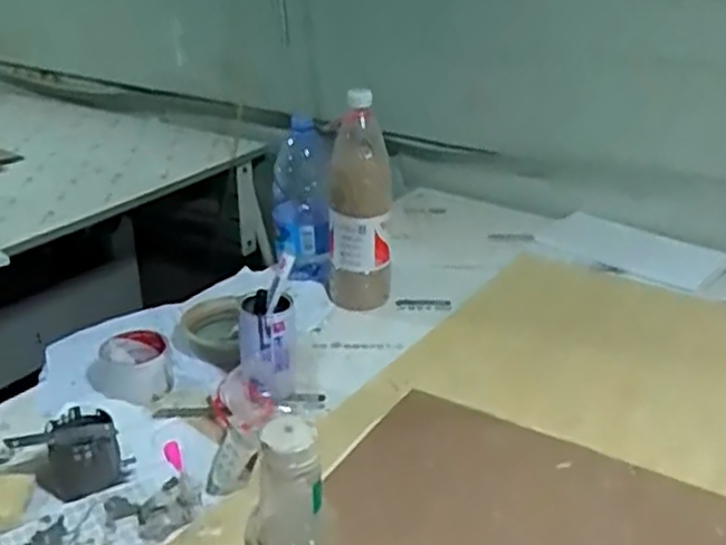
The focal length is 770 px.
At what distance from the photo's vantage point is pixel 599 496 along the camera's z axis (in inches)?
29.97

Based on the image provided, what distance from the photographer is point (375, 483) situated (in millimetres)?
759

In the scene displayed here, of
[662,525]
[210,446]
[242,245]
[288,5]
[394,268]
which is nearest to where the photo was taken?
[662,525]

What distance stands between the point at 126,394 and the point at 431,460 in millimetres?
365

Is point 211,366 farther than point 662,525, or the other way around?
point 211,366

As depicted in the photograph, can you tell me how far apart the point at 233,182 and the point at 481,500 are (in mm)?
1117

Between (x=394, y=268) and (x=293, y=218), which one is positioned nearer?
(x=293, y=218)

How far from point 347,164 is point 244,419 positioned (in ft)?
1.16

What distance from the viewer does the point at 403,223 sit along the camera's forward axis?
4.685ft

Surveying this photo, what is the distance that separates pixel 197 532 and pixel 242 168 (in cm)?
110.6

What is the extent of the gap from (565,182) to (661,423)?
742 millimetres

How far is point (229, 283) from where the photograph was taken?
1.18 m

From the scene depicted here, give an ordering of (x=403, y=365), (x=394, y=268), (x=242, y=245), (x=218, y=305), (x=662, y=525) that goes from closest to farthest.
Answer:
(x=662, y=525)
(x=403, y=365)
(x=218, y=305)
(x=394, y=268)
(x=242, y=245)

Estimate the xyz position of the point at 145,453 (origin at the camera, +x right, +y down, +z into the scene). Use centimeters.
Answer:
(-23.1, 19.3, 82.2)

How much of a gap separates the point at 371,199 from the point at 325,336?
196mm

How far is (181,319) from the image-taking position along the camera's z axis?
1.09 meters

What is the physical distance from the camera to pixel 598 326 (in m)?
1.02

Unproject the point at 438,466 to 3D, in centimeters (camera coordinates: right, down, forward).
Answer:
(7.7, 19.9, 79.6)

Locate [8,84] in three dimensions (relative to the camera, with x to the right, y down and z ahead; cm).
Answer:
(-91.1, -48.3, 198.8)

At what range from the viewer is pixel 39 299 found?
193.1cm

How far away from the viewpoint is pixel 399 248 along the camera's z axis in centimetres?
136.0

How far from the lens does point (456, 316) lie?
102.6 cm

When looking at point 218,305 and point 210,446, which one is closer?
point 210,446
